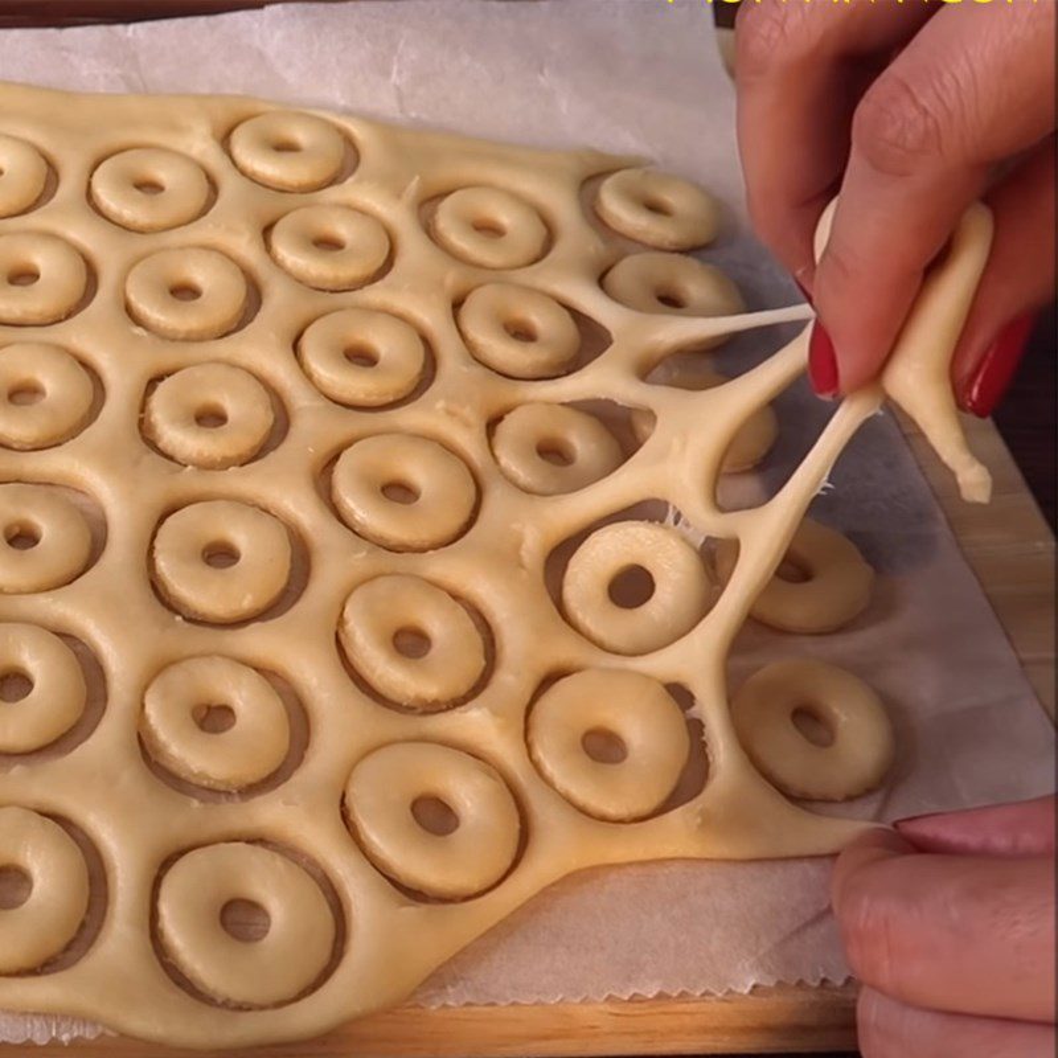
Width of the mini donut ring at (419, 844) please. [inches] Tell me briefly.
Answer: 1.3 in, roughly.
